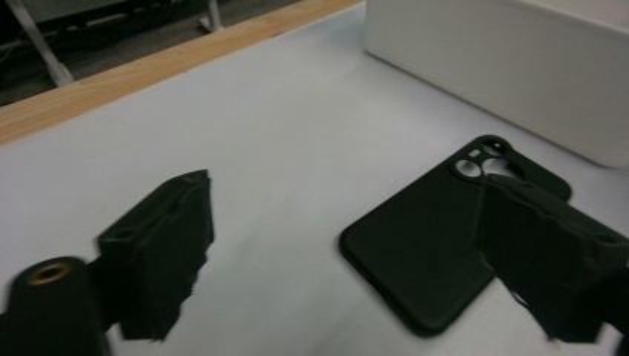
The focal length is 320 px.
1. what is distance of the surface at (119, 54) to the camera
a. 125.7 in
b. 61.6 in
b. 61.6 in
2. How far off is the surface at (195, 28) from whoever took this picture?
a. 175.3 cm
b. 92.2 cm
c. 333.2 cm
a. 175.3 cm
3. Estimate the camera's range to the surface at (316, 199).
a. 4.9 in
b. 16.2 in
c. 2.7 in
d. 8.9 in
d. 8.9 in
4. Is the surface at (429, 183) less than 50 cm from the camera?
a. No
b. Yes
b. Yes
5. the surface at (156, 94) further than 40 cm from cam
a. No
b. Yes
a. No
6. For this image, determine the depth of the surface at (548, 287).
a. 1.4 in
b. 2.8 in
b. 2.8 in
